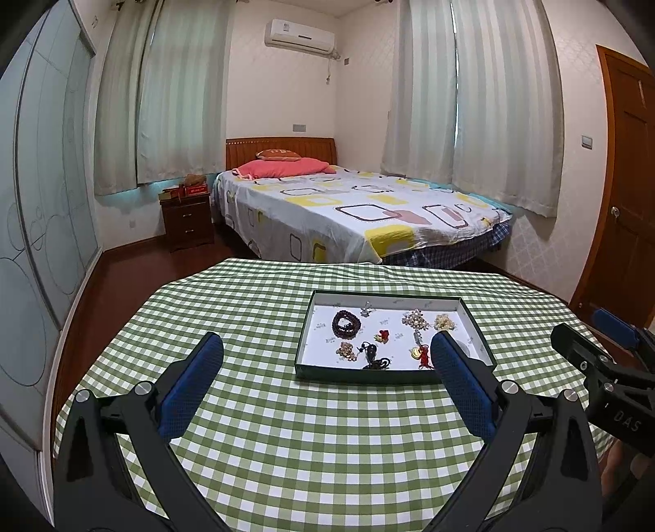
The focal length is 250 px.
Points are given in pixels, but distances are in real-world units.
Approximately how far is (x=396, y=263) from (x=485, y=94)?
1.59m

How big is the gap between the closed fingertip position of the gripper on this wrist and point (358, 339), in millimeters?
326

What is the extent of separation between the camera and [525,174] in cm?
123.8

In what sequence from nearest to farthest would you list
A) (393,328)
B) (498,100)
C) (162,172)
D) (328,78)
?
(393,328), (498,100), (162,172), (328,78)

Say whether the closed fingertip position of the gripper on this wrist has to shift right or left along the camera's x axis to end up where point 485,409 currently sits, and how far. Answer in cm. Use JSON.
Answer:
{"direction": "right", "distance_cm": 5.1}

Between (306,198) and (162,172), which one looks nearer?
(306,198)

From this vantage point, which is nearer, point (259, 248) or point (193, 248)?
point (259, 248)

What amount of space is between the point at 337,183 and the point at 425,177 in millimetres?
790

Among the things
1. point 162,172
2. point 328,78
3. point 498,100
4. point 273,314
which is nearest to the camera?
point 273,314

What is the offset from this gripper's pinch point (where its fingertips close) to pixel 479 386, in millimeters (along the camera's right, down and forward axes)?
(53, 8, -62)

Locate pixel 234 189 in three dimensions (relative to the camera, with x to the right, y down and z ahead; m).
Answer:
(-0.709, -0.563, 1.767)

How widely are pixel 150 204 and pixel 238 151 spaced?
102.4 centimetres

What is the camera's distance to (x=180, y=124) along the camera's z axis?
1.76m

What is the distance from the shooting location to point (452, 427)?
0.26 meters

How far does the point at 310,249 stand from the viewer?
3.245ft

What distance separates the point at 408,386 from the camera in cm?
33.9

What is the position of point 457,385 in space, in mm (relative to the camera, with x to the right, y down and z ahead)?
(50, 47, 80)

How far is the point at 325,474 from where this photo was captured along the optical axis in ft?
0.71

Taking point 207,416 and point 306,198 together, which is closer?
point 207,416

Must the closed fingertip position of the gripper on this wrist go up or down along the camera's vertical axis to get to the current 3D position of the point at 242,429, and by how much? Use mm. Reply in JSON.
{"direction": "down", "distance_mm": 182}

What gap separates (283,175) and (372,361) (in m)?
1.99

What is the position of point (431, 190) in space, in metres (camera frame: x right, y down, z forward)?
(0.795, -0.566, 1.762)

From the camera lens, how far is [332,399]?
0.32 meters

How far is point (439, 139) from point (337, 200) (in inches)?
48.34

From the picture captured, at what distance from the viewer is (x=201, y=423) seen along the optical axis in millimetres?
260

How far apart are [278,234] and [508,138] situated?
5.359 ft

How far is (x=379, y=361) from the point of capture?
389 millimetres
